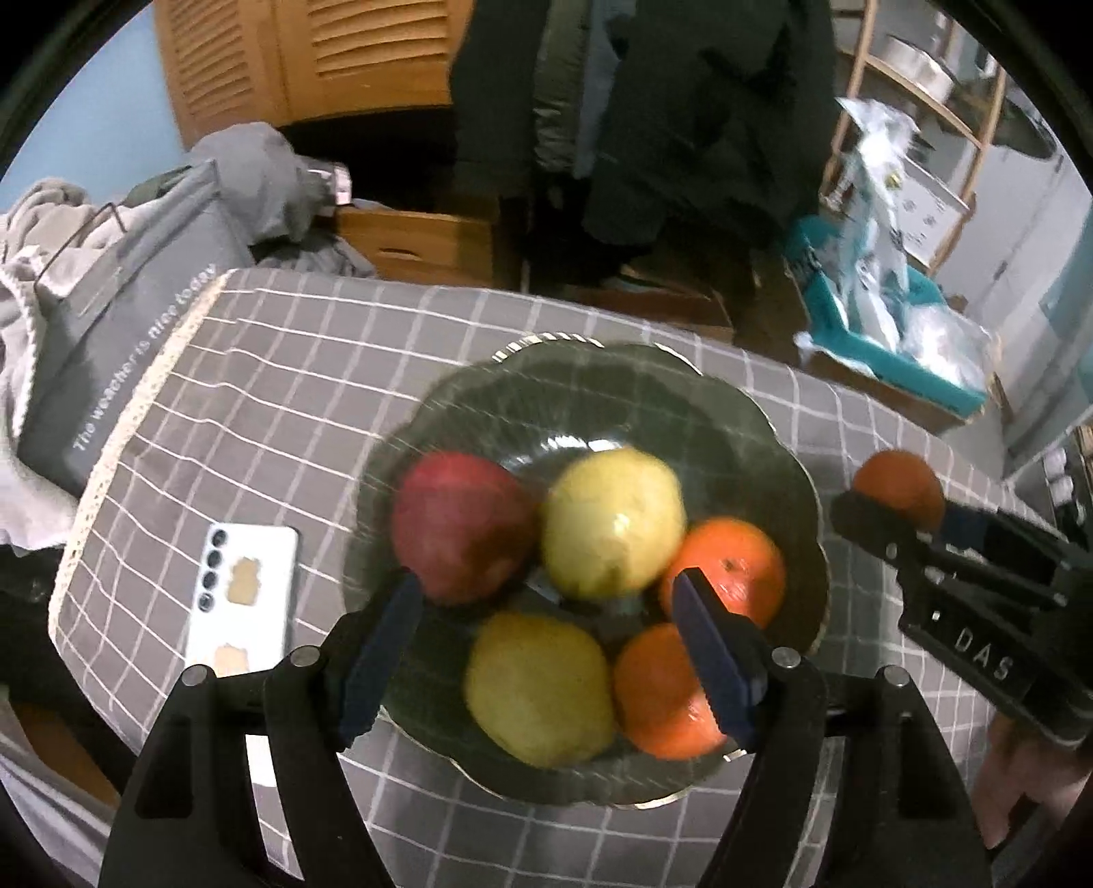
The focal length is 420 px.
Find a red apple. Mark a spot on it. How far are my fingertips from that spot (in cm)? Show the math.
Where the fingertips would meet: pixel (542, 569), depth ≈ 13.1 cm
Red apple: pixel (458, 526), depth ≈ 16.8 cm
Forward = object depth − fingertip depth = 16.8 − 13.1 = 3.7 cm
Right of the fingertips ≈ -3.4 cm
Down from the fingertips ≈ -0.8 cm
Total distance = √(forward² + right² + down²) = √(3.7² + (-3.4)² + (-0.8)²) = 5.1 cm
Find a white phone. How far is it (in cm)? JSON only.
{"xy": [246, 602], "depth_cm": 19.1}
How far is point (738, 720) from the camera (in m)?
0.064
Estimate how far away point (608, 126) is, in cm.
33.2
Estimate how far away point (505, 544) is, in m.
0.181
